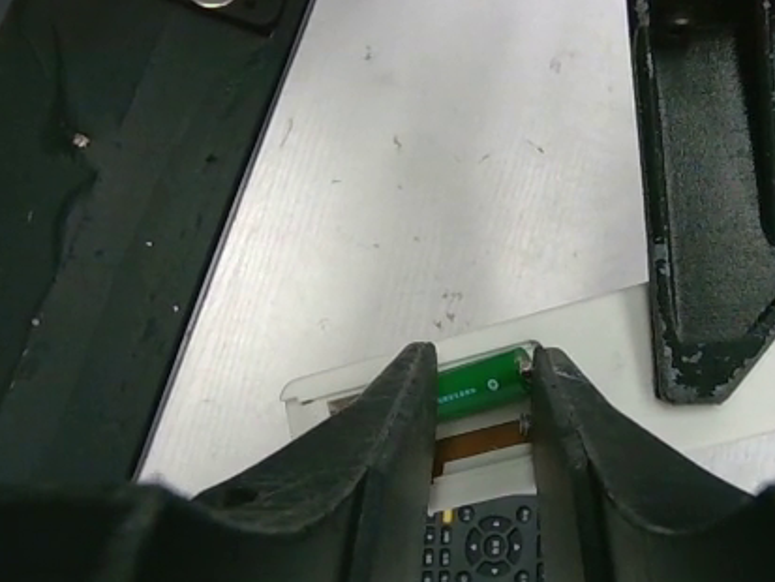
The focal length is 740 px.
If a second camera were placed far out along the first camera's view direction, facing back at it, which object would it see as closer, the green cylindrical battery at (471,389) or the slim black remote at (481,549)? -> the slim black remote
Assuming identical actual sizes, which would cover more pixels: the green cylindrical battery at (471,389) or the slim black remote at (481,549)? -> the green cylindrical battery
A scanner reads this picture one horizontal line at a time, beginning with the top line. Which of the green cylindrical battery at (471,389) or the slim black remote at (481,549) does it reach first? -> the green cylindrical battery
